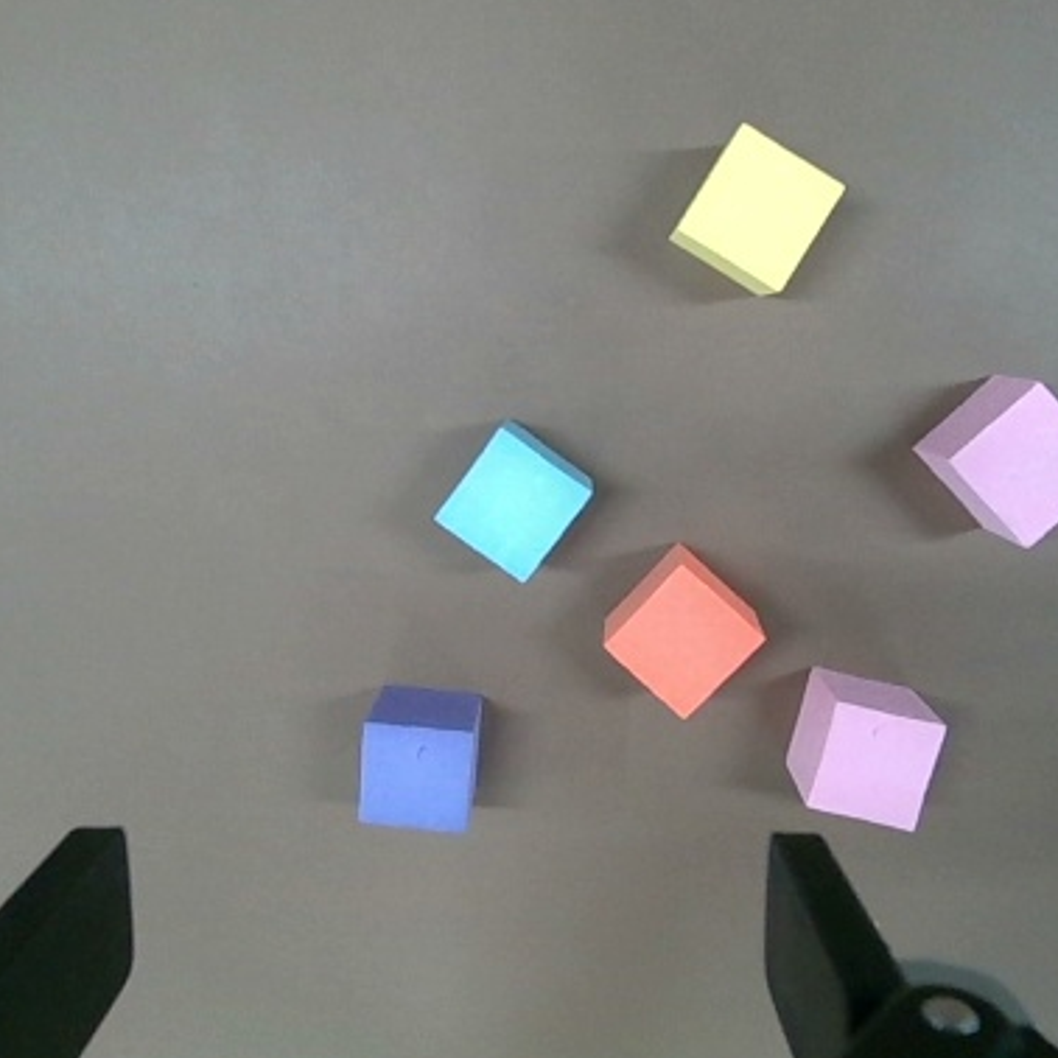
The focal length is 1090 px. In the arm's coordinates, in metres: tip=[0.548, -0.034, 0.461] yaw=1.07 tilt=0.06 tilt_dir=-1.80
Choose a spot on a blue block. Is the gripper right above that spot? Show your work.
Blue block: pixel (522, 494)
Spot straight below the gripper: (542, 522)
Gap right in the picture ≈ -0.010 m
Gap up in the picture ≈ 0.015 m
Picture right, in the arm's axes = (cos(yaw), sin(yaw)) = (cos(1.07), sin(1.07)) = (0.480, 0.877)
Picture up, in the arm's axes = (-sin(yaw), cos(yaw)) = (-0.877, 0.480)
Move = gap right × picture right + gap up × picture up = -0.010 × (0.480, 0.877) + 0.015 × (-0.877, 0.480) = (-0.018, -0.002) m
New position = tip + move = (0.548, -0.034) + (-0.018, -0.002) = (0.530, -0.036) m
Length of the move = √((-0.018)² + (-0.002)²) = 0.018 m
Lined up (within 0.02 m)? 0.018 < 0.02, so yes
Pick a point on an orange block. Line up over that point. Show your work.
Orange block: pixel (684, 633)
Spot straight below the gripper: (542, 522)
Gap right in the picture ≈ 0.074 m
Gap up in the picture ≈ -0.060 m
Picture right, in the arm's axes = (cos(yaw), sin(yaw)) = (cos(1.07), sin(1.07)) = (0.480, 0.877)
Picture up, in the arm's axes = (-sin(yaw), cos(yaw)) = (-0.877, 0.480)
Move = gap right × picture right + gap up × picture up = 0.074 × (0.480, 0.877) + (-0.060) × (-0.877, 0.480) = (0.088, 0.036) m
New position = tip + move = (0.548, -0.034) + (0.088, 0.036) = (0.636, 0.002) m
Length of the move = √(0.088² + 0.036²) = 0.095 m
Lined up before moving (within 0.02 m)? 0.095 ≥ 0.02, so no
